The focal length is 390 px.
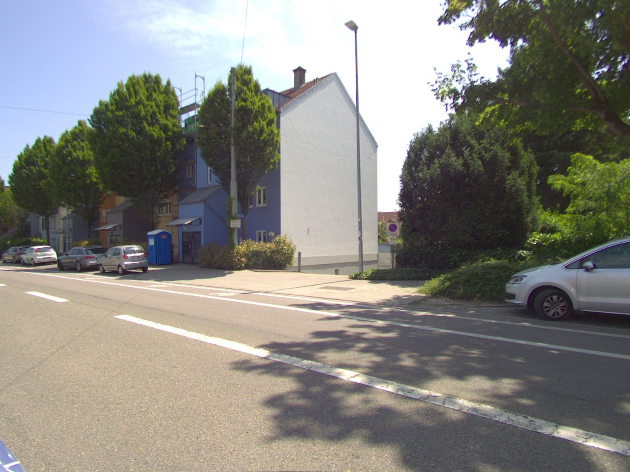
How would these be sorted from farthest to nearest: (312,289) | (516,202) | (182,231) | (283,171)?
(182,231)
(283,171)
(516,202)
(312,289)

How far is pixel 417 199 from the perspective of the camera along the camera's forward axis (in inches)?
626

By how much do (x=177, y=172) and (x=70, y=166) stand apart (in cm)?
1208

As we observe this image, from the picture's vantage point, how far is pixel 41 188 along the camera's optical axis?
3896 cm

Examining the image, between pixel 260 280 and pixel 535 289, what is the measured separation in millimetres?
10903

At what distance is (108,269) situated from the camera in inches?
824

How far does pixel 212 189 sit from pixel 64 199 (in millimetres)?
16701

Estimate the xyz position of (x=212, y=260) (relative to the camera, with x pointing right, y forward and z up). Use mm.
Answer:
(-5651, 21412, -1295)

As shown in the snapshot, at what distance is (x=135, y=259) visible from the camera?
2050 centimetres

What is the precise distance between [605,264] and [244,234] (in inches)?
696

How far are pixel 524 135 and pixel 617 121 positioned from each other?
2.42m

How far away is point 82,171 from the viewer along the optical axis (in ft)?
112

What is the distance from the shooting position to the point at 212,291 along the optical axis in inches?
514

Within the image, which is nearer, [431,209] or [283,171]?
[431,209]

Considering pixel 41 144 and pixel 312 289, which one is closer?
pixel 312 289

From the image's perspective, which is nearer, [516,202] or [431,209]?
[516,202]

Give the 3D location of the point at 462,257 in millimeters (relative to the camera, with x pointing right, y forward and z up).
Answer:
(5600, 15398, -784)

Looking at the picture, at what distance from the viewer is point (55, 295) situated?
1057cm

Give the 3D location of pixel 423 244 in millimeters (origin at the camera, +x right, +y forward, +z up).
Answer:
(4405, 16295, -351)

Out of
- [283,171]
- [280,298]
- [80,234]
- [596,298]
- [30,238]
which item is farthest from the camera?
[30,238]

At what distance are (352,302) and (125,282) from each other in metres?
11.1

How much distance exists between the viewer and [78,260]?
75.5 feet

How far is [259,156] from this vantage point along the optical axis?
20162 mm
